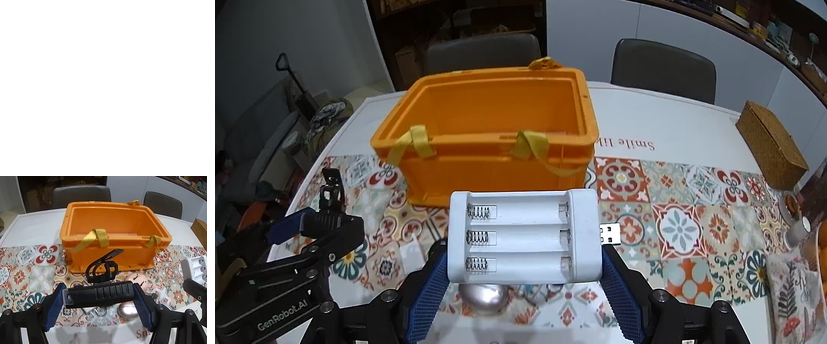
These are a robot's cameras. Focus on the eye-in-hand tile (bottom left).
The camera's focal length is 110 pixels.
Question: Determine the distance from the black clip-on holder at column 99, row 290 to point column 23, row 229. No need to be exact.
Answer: Close to 22 in.

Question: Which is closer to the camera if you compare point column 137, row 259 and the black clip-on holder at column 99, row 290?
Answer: Closer: the black clip-on holder at column 99, row 290

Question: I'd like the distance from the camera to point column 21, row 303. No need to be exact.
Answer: Estimated at 10 in.

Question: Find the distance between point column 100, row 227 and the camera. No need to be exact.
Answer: The depth is 16 in.

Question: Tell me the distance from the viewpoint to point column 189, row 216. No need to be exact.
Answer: Looks like 47 in.

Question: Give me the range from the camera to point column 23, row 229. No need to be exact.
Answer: The depth is 17 in.

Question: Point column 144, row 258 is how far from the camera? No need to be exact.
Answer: Estimated at 13 in.

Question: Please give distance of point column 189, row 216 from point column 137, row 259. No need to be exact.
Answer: Roughly 63 in in a straight line.

